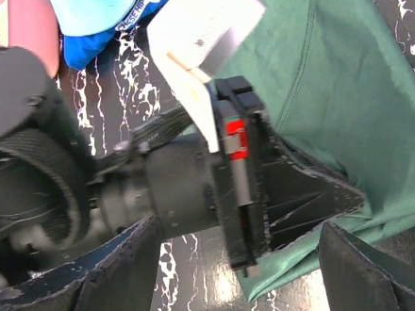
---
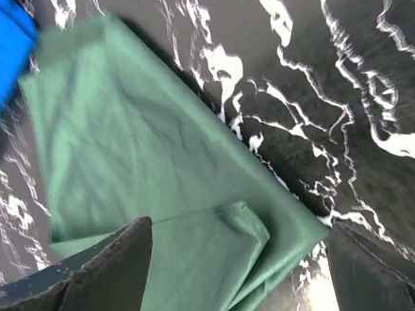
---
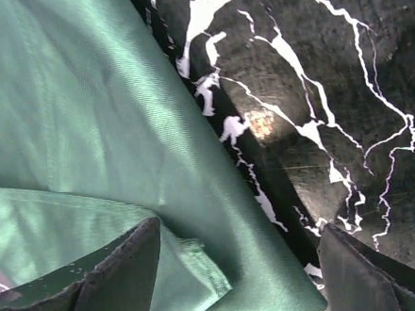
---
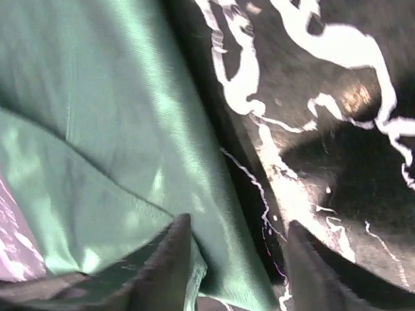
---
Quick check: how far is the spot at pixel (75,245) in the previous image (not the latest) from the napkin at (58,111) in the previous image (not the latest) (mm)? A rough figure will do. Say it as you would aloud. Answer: eighty-two millimetres
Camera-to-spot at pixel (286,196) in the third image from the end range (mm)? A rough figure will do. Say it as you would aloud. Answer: two hundred forty-six millimetres
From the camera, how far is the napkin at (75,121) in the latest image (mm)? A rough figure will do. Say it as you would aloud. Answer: two hundred forty-eight millimetres
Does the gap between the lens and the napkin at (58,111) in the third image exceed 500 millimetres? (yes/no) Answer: no
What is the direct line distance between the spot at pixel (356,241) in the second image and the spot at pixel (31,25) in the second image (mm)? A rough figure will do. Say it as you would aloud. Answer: three hundred ninety-three millimetres
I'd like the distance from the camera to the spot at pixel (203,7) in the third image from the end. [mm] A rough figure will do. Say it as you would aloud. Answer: two hundred ninety-two millimetres
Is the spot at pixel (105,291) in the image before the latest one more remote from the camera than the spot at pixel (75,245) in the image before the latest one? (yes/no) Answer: no
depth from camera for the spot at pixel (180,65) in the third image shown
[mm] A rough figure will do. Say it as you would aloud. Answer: one hundred sixty-six millimetres
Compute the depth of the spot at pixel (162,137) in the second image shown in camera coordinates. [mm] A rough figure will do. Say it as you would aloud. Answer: three hundred fifteen millimetres
